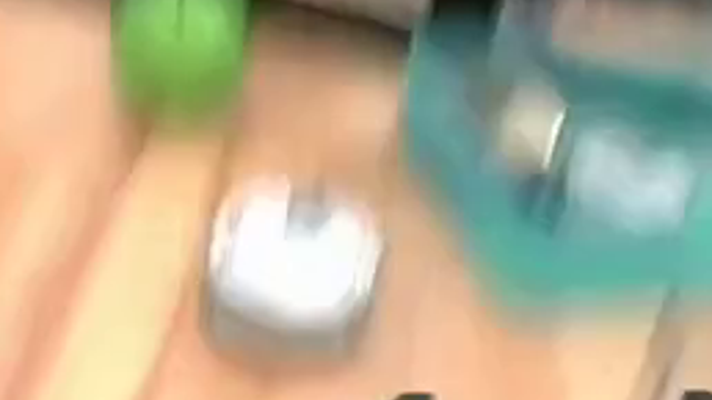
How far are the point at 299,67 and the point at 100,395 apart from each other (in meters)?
0.324

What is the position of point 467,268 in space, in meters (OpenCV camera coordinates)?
(0.064, 0.039, 0.502)

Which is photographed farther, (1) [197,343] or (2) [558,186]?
(2) [558,186]

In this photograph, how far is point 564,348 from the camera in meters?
0.462

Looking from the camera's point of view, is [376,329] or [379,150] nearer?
[376,329]

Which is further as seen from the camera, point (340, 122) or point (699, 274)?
point (340, 122)

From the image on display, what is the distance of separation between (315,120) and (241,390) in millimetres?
241

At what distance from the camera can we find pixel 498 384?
43.1cm

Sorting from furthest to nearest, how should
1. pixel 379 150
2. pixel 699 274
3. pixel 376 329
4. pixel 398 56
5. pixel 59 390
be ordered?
pixel 398 56, pixel 379 150, pixel 699 274, pixel 376 329, pixel 59 390

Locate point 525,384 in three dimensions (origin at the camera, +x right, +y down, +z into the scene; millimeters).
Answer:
(85, 92, 435)

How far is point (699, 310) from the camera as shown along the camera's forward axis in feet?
1.676

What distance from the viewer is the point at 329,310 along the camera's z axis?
16.09 inches

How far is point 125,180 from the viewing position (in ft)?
1.669

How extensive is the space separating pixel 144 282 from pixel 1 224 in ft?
0.255

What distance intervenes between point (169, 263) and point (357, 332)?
103 mm

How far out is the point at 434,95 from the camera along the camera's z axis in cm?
52.7

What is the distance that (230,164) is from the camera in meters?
0.540

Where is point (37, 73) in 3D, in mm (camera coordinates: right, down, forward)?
(-191, -75, 579)

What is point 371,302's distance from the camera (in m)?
0.429

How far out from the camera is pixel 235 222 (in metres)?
0.444

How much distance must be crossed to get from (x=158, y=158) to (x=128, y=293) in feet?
0.377

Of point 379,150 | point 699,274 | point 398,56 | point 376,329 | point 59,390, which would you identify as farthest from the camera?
point 398,56

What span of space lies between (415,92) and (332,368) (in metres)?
0.195
